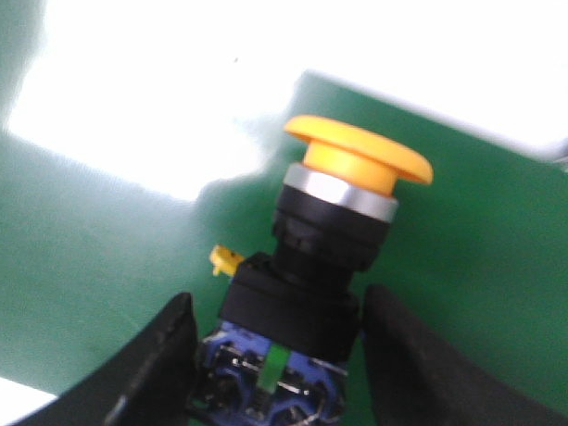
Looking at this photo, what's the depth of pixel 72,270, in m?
Around 0.179 meters.
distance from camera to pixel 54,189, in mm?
Around 177 millimeters.
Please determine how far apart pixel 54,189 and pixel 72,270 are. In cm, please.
Around 3.3 centimeters.
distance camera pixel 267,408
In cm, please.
Around 10.2 centimeters.
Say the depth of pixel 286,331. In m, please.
Around 0.105 meters.
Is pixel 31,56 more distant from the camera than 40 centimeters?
No.
